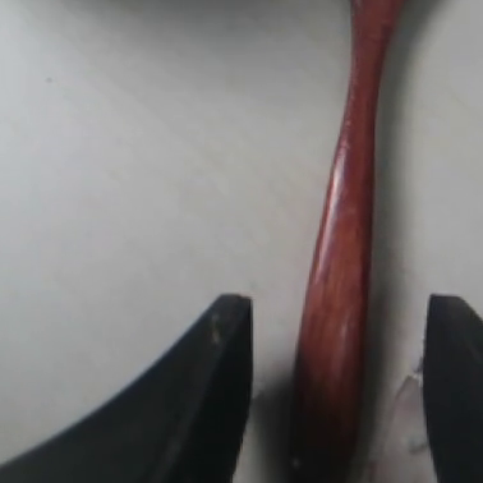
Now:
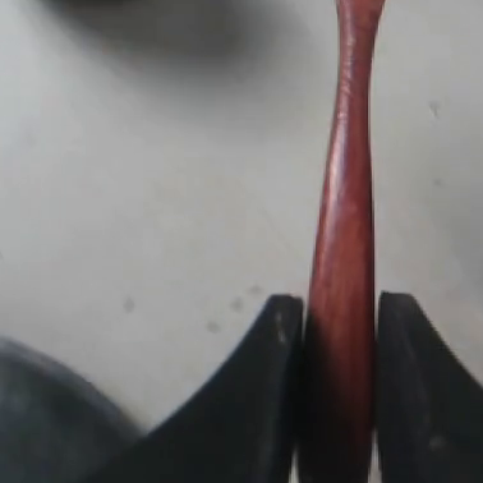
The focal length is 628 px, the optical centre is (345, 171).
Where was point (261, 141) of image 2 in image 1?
[335, 83]
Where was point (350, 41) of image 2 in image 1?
moved
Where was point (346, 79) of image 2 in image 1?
moved
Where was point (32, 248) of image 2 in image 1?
out of view
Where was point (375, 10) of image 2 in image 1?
moved
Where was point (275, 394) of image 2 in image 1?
on the gripper
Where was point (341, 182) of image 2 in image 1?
moved
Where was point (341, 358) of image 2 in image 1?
moved
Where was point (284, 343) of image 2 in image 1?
on the gripper
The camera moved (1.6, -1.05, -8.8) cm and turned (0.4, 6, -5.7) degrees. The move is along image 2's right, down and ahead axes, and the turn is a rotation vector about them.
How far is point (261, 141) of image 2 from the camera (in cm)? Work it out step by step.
Same point in image 1: (335, 83)
Lens distortion: small
Without the rotation = (335, 83) rotated by (-0.4, -6, 5.7) degrees = (278, 83)
Parallax in y = 83 - 141 = -58 px
Pixels from centre = 83 - 171 = -88 px
Depth = (focal length * move down - pixels from centre * move ahead) / parallax = (628 * (-1.05) - (-88) * (-8.8)) / (-58) = (-659.4 - 774.4) / (-58) = -1433.8 / (-58) = 24.7 cm
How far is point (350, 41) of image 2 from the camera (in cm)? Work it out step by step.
Same point in image 1: it moved, so can't triangulate
Depth by eye ≈ 13.3 cm
